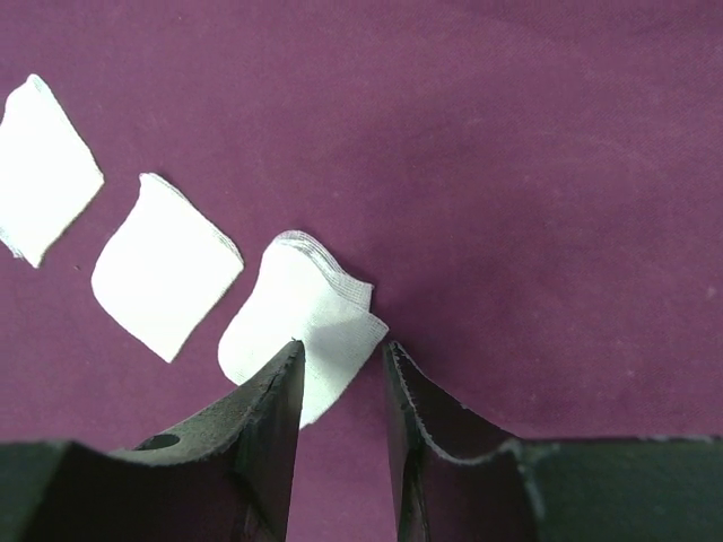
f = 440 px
Is the tool tip left of the cloth @ (166, 265)? Yes or no?

No.

How much farther forward along the gripper's pointing direction is the cloth @ (166, 265) than the fingertips (inches)?

1.4

